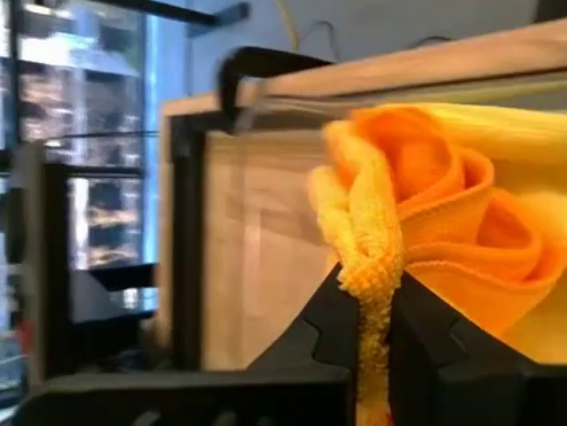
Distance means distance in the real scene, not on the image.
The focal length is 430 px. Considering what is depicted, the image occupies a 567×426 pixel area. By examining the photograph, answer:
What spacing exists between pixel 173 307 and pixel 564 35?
21.06 inches

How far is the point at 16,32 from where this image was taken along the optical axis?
3003mm

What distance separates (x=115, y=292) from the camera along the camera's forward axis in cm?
118.8

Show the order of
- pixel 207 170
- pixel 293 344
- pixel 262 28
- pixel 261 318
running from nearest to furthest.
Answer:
pixel 293 344 < pixel 261 318 < pixel 207 170 < pixel 262 28

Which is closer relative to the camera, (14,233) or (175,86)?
(14,233)

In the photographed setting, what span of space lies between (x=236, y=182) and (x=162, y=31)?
309.4 cm

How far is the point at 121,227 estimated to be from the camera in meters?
3.359

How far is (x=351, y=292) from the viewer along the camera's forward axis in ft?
0.283

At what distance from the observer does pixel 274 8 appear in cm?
199.8

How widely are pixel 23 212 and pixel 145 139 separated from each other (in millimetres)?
2636

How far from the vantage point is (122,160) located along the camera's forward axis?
3.347 metres

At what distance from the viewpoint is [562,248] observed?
155 millimetres

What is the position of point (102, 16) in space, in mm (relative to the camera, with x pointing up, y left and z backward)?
(1393, 1278, -3191)

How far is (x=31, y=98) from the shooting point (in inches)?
121.40

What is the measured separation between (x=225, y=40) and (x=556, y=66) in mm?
2422

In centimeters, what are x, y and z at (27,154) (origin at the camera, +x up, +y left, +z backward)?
(10.9, 47.6, -85.7)

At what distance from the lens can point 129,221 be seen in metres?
3.382

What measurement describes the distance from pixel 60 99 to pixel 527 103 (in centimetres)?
347.4

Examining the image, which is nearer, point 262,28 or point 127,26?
point 262,28

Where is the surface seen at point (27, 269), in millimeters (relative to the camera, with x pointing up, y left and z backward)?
(-106, 476, -859)

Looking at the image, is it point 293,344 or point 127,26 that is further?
point 127,26

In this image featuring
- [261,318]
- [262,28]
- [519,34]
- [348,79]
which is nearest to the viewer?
[519,34]

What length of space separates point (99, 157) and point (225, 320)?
10.194ft
